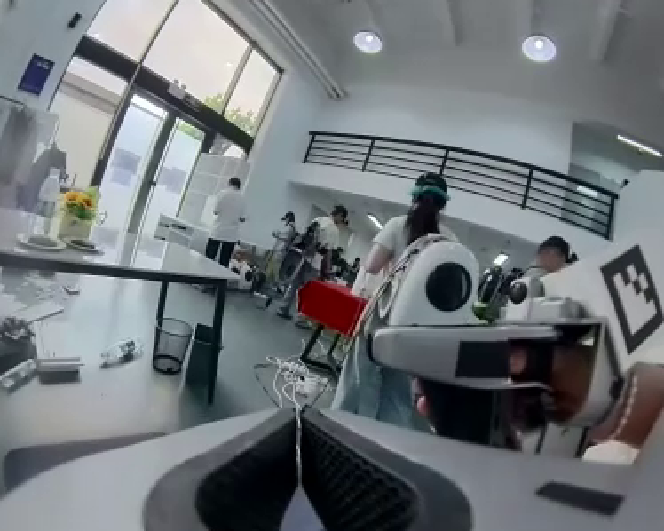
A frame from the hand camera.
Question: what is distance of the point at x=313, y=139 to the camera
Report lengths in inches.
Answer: 235.6

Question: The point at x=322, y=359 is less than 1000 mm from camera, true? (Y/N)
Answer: N

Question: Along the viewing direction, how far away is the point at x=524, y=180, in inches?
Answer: 159.2

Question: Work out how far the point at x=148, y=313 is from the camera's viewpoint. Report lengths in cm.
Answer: 196.1

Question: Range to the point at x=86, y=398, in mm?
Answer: 844

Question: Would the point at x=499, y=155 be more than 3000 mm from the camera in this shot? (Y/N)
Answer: Y

